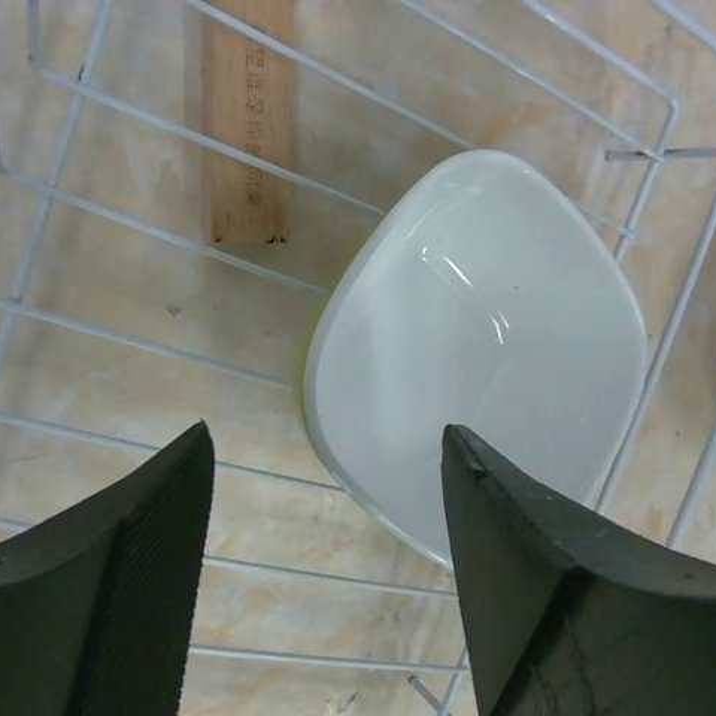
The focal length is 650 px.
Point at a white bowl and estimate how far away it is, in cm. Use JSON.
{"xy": [487, 246], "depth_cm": 17.9}
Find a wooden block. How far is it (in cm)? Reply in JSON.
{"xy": [249, 73], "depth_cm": 19.0}
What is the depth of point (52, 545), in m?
0.080
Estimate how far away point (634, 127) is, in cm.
26.2
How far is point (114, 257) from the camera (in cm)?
20.0
